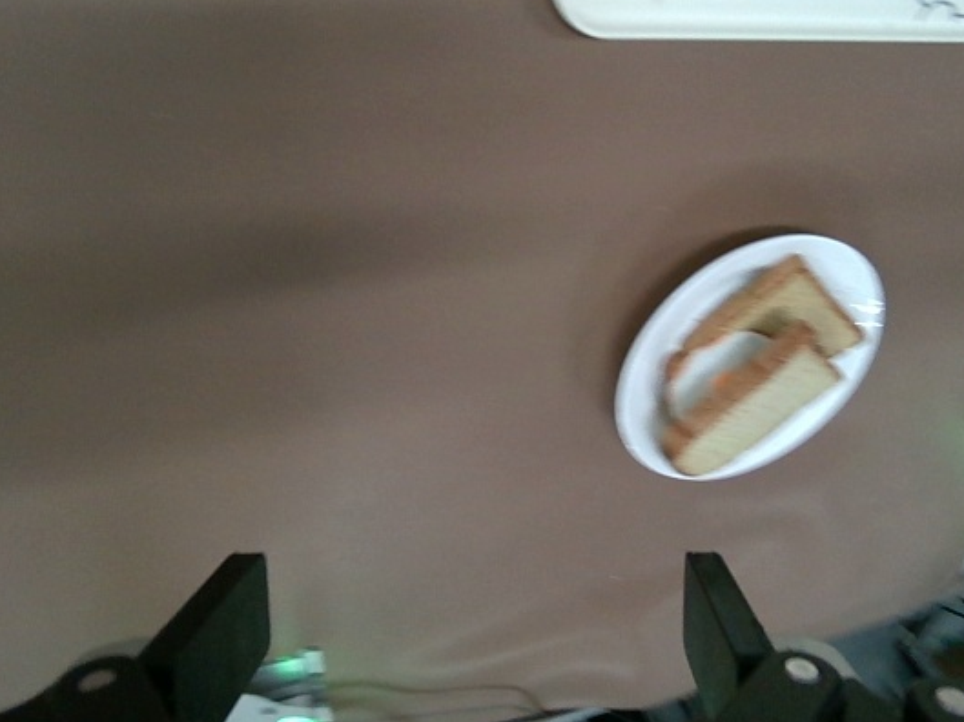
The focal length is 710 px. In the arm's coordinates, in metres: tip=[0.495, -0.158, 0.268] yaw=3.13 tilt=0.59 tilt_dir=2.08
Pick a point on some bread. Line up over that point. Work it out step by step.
Bread: pixel (786, 374)
Where the gripper would land: (340, 148)
Gap right in the image ≈ 0.274 m
Gap up in the image ≈ -0.180 m
Image right, in the arm's axes = (cos(yaw), sin(yaw)) = (cos(3.13), sin(3.13)) = (-1.000, 0.012)
Image up, in the arm's axes = (-sin(yaw), cos(yaw)) = (-0.012, -1.000)
Move = gap right · image right + gap up · image up = 0.274 · (-1.000, 0.012) + (-0.180) · (-0.012, -1.000) = (-0.272, 0.183) m
Goal = tip + move = (0.495, -0.158) + (-0.272, 0.183) = (0.223, 0.025) m
Distance to move = √((-0.272)² + 0.183²) = 0.328 m
Lined up to begin with (within 0.02 m)? 0.328 ≥ 0.02, so no
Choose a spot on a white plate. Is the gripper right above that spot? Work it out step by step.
White plate: pixel (839, 265)
Where the gripper would land: (340, 148)
Gap right in the image ≈ 0.334 m
Gap up in the image ≈ -0.124 m
Image right, in the arm's axes = (cos(yaw), sin(yaw)) = (cos(3.13), sin(3.13)) = (-1.000, 0.012)
Image up, in the arm's axes = (-sin(yaw), cos(yaw)) = (-0.012, -1.000)
Move = gap right · image right + gap up · image up = 0.334 · (-1.000, 0.012) + (-0.124) · (-0.012, -1.000) = (-0.333, 0.128) m
Goal = tip + move = (0.495, -0.158) + (-0.333, 0.128) = (0.162, -0.030) m
Distance to move = √((-0.333)² + 0.128²) = 0.357 m
Lined up (within 0.02 m)? 0.357 ≥ 0.02, so no
